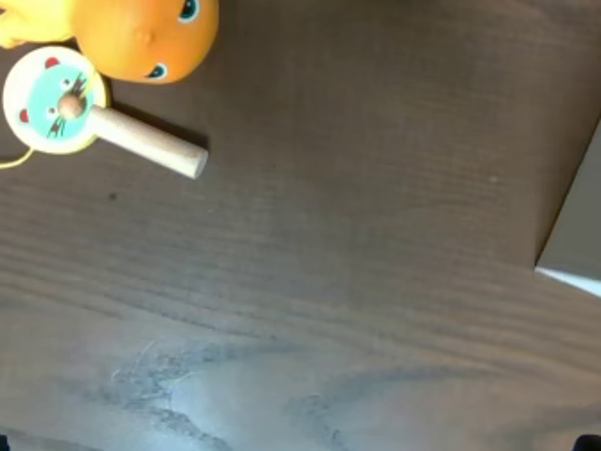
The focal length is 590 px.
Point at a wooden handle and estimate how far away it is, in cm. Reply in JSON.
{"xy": [126, 132], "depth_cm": 27.6}
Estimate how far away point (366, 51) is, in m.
0.289
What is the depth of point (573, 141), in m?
0.297
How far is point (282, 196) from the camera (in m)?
0.294
